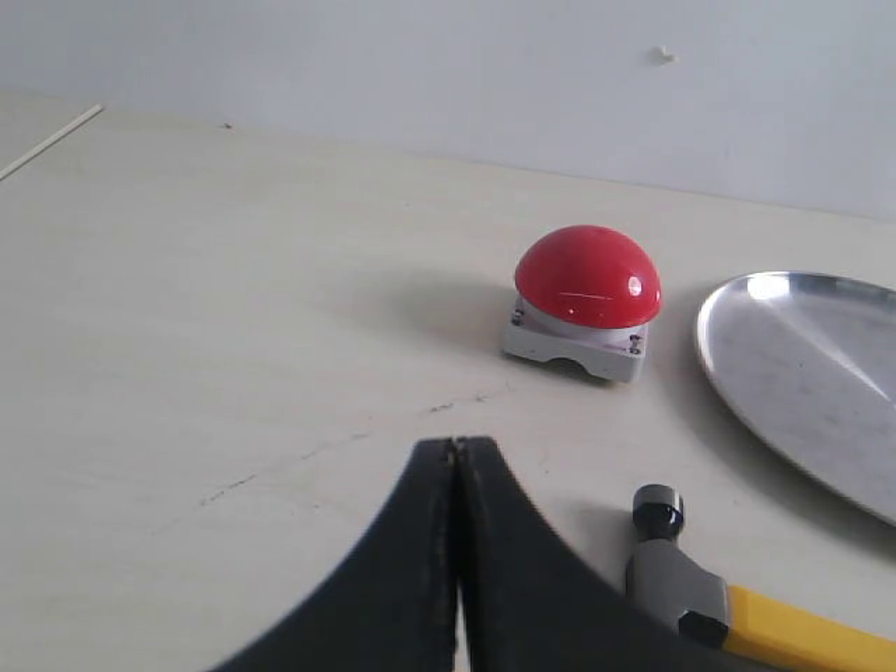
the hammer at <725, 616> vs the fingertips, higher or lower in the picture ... Lower.
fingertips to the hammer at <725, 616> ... Right 4.2 in, down 5.4 in, forward 4.3 in.
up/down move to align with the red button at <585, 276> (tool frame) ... Down 2.2 in.
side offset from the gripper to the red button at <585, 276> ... Right 3.2 in.
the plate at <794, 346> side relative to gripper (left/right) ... Right.
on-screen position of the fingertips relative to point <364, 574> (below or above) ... Above.
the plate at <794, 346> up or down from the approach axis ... Down.
